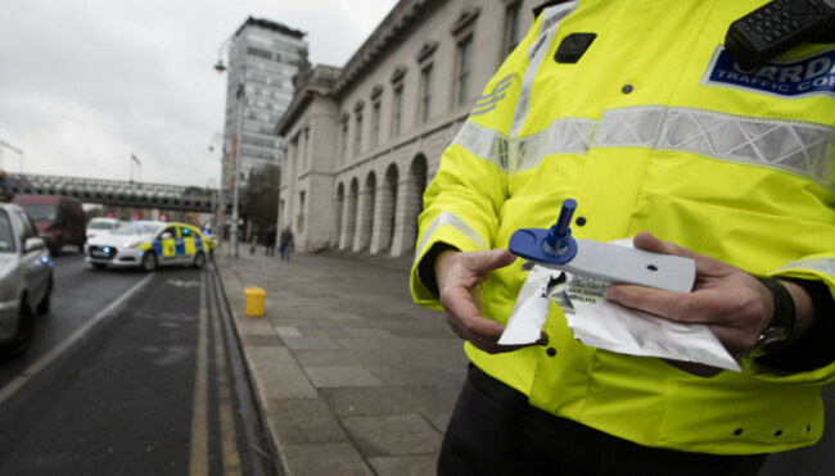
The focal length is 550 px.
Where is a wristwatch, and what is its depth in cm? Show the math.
Location: (777, 320)
Edges: (770, 352), (781, 282)
Size in the image = √((781 − 770)² + (352 − 282)²) = 71 px
Physical size ≈ 6.3 cm
Depth = focal length × physical size / size in the image = 550 × 6.3 / 71 = 48.8 cm
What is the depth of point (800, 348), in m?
0.52
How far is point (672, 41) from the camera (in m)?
0.65
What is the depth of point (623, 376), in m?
0.60
